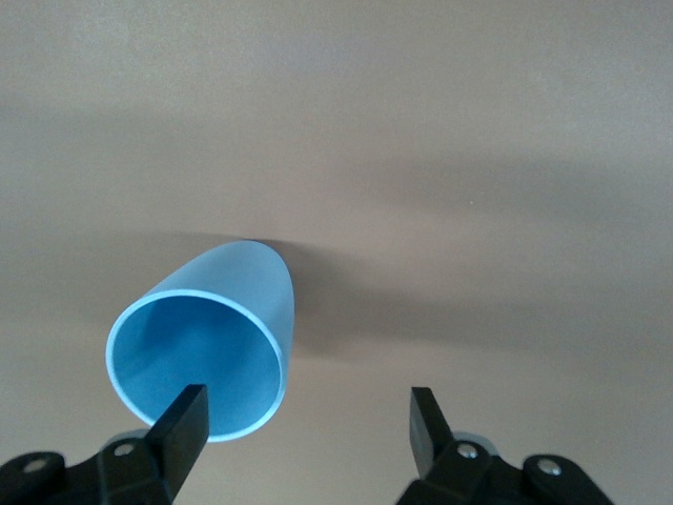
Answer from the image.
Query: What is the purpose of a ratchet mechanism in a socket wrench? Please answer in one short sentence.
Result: It allows the wrench to turn a fastener in one direction while the handle swings back freely in the other.
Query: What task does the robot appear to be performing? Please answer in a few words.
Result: Reaching for a blue cup
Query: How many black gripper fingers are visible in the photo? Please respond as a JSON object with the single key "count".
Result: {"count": 2}
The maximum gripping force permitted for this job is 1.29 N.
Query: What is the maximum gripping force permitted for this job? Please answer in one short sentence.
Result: The maximum permitted gripping force is 1.29 N.
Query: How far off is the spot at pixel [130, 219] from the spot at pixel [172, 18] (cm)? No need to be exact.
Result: 12 centimetres
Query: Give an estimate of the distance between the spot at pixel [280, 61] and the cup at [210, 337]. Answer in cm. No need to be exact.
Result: 16 centimetres
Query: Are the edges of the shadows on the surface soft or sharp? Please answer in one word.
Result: Soft
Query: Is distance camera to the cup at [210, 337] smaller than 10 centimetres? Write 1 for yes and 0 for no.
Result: 0
